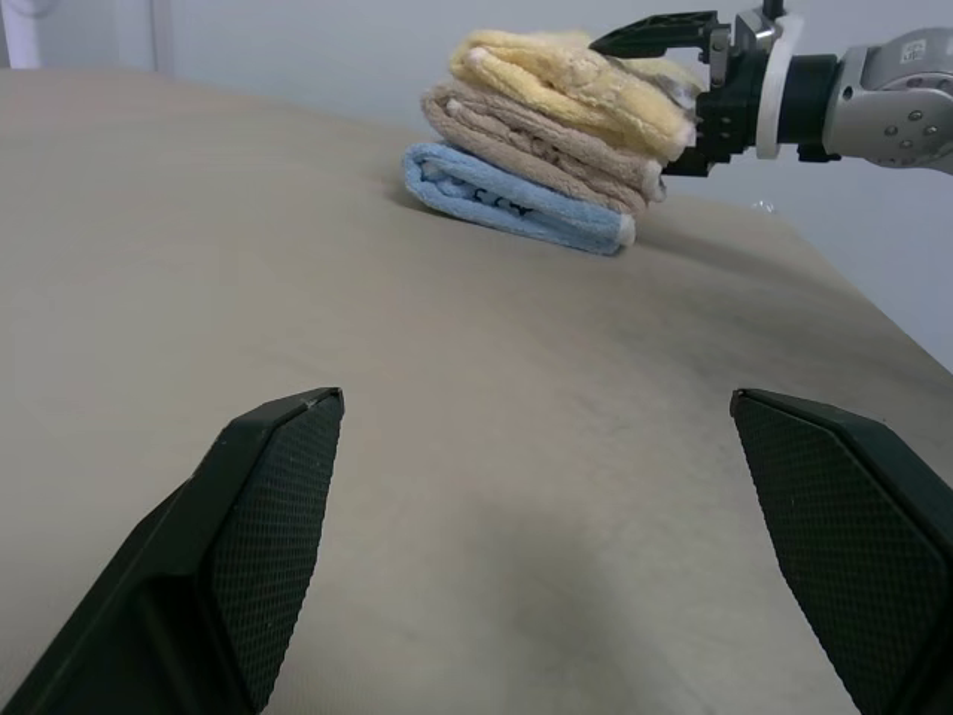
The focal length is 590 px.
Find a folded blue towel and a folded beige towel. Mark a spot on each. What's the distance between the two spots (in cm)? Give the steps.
Folded blue towel: pixel (507, 195), depth ≈ 35.8 cm
Folded beige towel: pixel (523, 143), depth ≈ 34.2 cm
Gap in the image plane ≈ 2.8 cm
Depth gap = 35.8 - 34.2 = 1.6 cm
Straight-line distance = √(gap in the image plane² + depth gap²) = √(2.8² + 1.6²) = 3.2 cm
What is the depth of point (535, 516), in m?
0.15
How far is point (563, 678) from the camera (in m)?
0.11
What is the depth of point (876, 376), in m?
0.28
